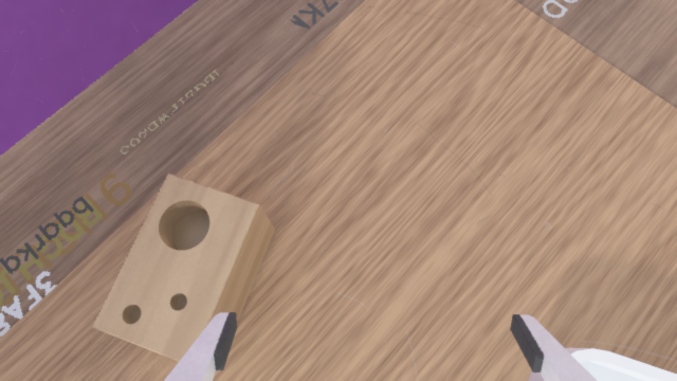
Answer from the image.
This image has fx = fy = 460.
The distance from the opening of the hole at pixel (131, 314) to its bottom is 0.6 cm.
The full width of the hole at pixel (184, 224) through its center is 1.9 cm.
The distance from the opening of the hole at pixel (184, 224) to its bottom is 1.6 cm.
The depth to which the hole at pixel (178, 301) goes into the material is 0.6 cm.
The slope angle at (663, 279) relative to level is 0 degrees.
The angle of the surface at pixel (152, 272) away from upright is 90 degrees.
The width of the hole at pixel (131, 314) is 0.7 cm.
